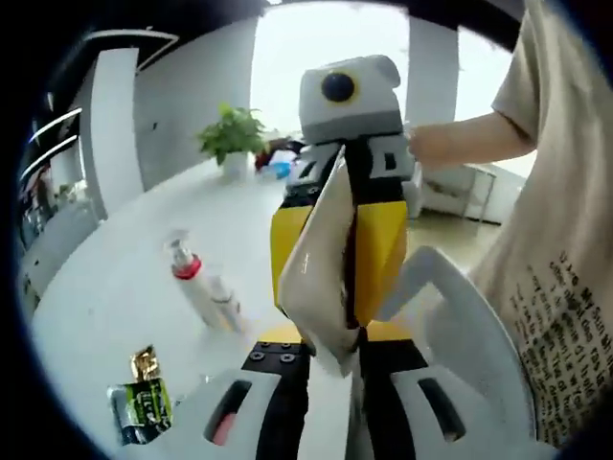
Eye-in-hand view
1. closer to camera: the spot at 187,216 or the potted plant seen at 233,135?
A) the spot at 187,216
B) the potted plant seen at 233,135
A
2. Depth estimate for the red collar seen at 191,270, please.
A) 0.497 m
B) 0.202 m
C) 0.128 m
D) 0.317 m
B
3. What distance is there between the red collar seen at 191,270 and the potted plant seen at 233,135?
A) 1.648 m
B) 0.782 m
B
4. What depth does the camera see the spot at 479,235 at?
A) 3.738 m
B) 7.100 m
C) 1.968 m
C
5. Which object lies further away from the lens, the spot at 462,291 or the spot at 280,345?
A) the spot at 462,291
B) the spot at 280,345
A
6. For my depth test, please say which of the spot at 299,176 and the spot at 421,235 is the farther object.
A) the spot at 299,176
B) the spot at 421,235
B
